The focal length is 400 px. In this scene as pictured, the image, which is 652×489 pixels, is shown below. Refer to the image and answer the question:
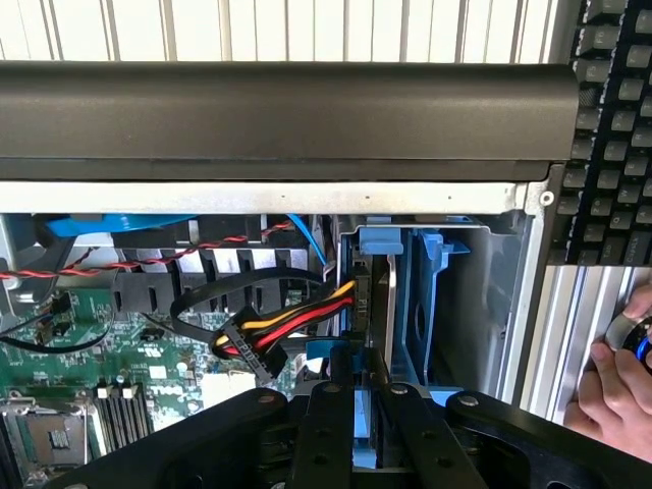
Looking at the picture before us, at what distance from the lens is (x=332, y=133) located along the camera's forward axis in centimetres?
12.9

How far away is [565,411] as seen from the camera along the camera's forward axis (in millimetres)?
370

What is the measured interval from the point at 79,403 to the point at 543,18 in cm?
47.0

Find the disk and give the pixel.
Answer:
(366,424)

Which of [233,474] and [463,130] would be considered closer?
[233,474]

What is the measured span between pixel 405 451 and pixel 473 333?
0.139 meters

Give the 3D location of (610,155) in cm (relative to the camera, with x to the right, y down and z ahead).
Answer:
(19.1, -6.3, 26.5)

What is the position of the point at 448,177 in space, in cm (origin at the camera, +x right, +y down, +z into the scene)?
(4.1, -2.4, 13.4)

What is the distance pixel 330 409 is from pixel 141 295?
0.577 feet

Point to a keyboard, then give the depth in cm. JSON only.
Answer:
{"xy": [611, 132], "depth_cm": 26.4}

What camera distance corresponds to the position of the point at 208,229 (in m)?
0.203

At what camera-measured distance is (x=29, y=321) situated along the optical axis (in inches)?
11.20

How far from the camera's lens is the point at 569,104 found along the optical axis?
0.127m

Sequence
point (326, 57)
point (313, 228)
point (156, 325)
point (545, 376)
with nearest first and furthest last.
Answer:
point (313, 228) → point (326, 57) → point (156, 325) → point (545, 376)

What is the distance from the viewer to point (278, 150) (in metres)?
0.129

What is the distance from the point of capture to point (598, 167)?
27.0 centimetres

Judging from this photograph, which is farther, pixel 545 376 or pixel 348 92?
pixel 545 376

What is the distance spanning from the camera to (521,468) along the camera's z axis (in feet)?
0.276

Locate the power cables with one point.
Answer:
(281, 331)

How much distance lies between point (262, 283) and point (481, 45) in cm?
22.5
